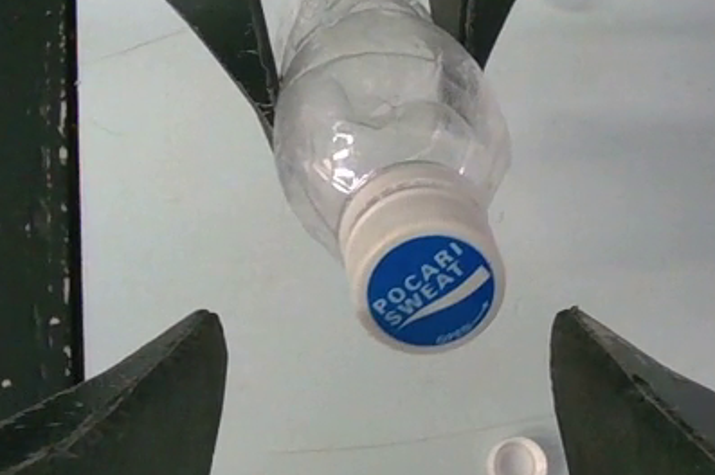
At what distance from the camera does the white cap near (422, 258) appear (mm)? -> roughly 141 mm
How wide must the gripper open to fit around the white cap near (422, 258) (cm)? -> roughly 2.7 cm
